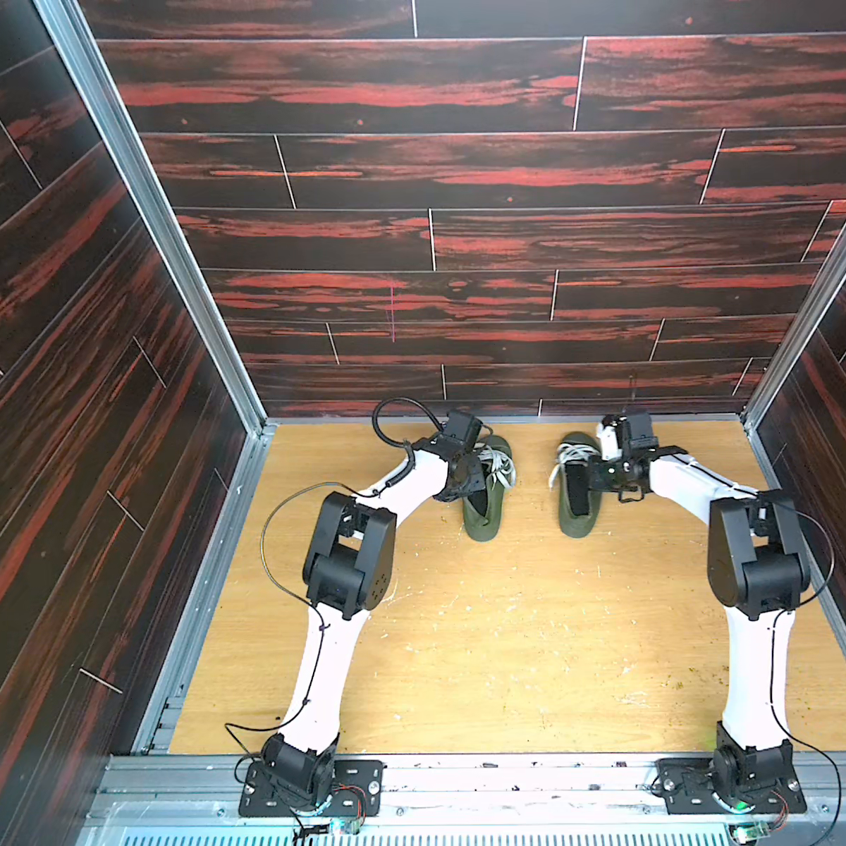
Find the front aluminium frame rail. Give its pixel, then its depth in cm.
(430, 799), 75.2 cm
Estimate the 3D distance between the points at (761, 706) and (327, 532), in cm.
56.6
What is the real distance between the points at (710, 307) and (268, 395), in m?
0.98
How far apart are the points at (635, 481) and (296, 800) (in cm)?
65.9
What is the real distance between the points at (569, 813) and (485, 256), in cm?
89.9
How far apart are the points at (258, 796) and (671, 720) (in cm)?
63.0
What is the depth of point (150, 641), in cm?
87.4
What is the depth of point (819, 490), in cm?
101.9
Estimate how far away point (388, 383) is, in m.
1.17
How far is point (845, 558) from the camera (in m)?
0.95
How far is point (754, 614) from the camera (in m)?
0.59
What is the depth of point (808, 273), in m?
0.97
